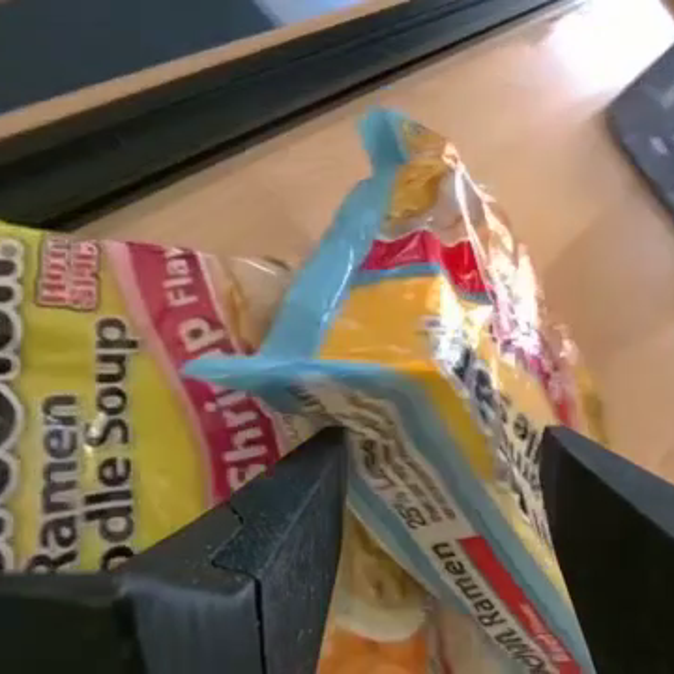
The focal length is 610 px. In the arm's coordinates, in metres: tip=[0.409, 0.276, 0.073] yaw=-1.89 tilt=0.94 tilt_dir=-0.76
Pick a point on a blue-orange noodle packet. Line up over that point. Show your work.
Blue-orange noodle packet: pixel (427, 356)
Spot straight below the gripper: (441, 449)
Gap right in the picture: about -0.011 m
Gap up in the picture: about 0.011 m
Picture right, in the arm's axes = (cos(yaw), sin(yaw)) = (cos(-1.89), sin(-1.89)) = (-0.314, -0.949)
Picture up, in the arm's axes = (-sin(yaw), cos(yaw)) = (0.949, -0.314)
Move = gap right * picture right + gap up * picture up = -0.011 * (-0.314, -0.949) + 0.011 * (0.949, -0.314) = (0.014, 0.007) m
Target = tip + move = (0.409, 0.276) + (0.014, 0.007) = (0.423, 0.283) m
Distance to move = sqrt(0.014^2 + 0.007^2) = 0.016 m
Lined up before moving (within 0.02 m)? 0.016 < 0.02, so yes
